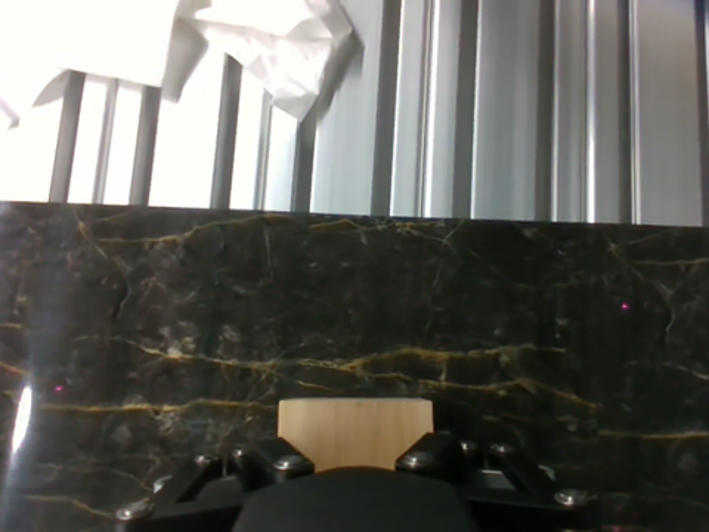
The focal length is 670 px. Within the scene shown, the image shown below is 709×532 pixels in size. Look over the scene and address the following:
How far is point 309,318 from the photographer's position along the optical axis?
318 millimetres

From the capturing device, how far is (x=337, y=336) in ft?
1.035

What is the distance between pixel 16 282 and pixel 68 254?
0.027 m

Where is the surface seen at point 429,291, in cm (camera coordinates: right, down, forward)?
(3.6, 1.2, 31.8)

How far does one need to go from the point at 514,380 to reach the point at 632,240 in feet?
0.292

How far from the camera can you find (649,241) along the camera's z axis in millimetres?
318

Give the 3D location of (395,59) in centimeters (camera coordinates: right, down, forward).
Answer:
(2.1, -10.6, 34.1)

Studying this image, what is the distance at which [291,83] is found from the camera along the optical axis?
33.1 cm

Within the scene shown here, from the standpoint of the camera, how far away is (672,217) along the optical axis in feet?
1.058

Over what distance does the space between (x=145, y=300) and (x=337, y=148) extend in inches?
4.69

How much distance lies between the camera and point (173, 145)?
1.103ft

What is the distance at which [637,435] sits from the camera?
0.303 metres

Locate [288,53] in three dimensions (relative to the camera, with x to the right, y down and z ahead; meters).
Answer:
(-0.033, -0.105, 0.331)

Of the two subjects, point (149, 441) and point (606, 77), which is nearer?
point (149, 441)

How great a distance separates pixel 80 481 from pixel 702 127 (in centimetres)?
34.2

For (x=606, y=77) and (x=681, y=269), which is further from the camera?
(x=606, y=77)

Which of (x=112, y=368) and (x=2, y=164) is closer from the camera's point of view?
(x=112, y=368)

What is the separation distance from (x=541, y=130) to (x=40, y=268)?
0.834ft

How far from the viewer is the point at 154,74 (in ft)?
1.095

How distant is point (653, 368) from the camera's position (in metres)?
0.308

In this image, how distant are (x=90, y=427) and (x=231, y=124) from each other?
15.9 cm
